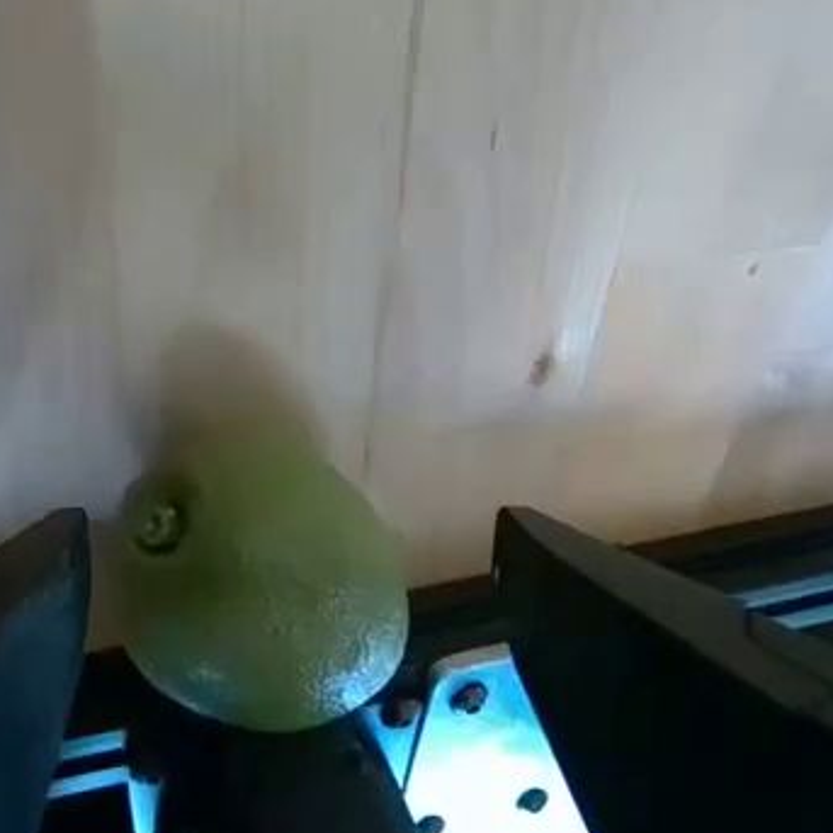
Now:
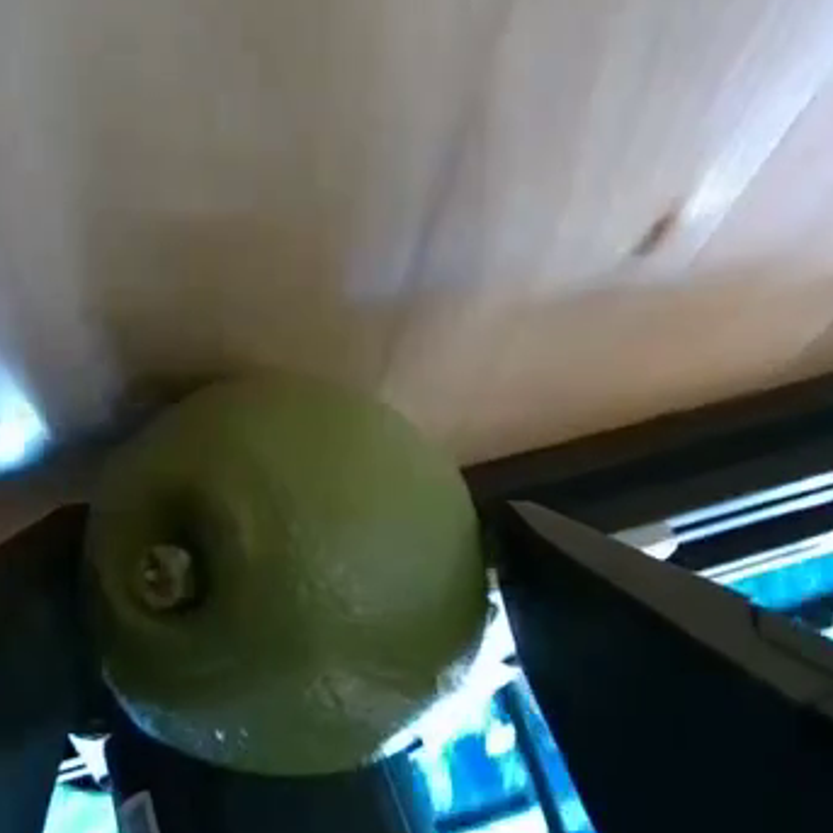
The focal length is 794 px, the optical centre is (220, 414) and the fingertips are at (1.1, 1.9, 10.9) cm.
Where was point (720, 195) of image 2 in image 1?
[578, 339]
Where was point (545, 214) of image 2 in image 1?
[456, 346]
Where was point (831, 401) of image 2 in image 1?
[753, 541]
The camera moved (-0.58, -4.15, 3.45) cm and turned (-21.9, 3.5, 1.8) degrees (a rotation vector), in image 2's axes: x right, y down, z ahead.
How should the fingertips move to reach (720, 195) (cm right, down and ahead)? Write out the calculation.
Match in image 1: (578, 339)
Lens distortion: small
With the camera's turn undone = (578, 339) rotated by (21.9, -3.5, -1.8) degrees = (552, -1)
Shift in y = -1 - 195 = -196 px
Pixels from centre = -1 - 414 = -415 px
Depth = (focal length * move down - pixels from centre * move ahead) / shift = (794 * (-4.15) - (-415) * 3.45) / (-196) = (-3295.1 - (-1431.75)) / (-196) = -1863.35 / (-196) = 9.5 cm
Right of the camera = (x - centre x) * depth / focal length = (720 - 220) * 9.5 / 794 = 6.0 cm
Down from the camera = (y - centre y) * depth / focal length = (195 - 414) * 9.5 / 794 = -2.6 cm
Offset = (right, down, depth) - fingertips = (6.0, -2.6, 9.5) - (1.1, 1.9, 10.9) = (4.9, -4.5, -1.4) cm
Between the fingers? no
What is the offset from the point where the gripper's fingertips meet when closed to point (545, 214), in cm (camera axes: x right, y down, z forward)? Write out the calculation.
Match in image 1: (456, 346)
Lens distortion: small
With the camera's turn undone = (456, 346) rotated by (21.9, -3.5, -1.8) degrees = (420, 9)
Shift in y = 9 - 214 = -205 px
Pixels from centre = 9 - 414 = -405 px
Depth = (focal length * move down - pixels from centre * move ahead) / shift = (794 * (-4.15) - (-405) * 3.45) / (-205) = (-3295.1 - (-1397.25)) / (-205) = -1897.85 / (-205) = 9.3 cm
Right of the camera = (x - centre x) * depth / focal length = (545 - 220) * 9.3 / 794 = 3.8 cm
Down from the camera = (y - centre y) * depth / focal length = (214 - 414) * 9.3 / 794 = -2.3 cm
Offset = (right, down, depth) - fingertips = (3.8, -2.3, 9.3) - (1.1, 1.9, 10.9) = (2.7, -4.2, -1.6) cm
Between the fingers? no
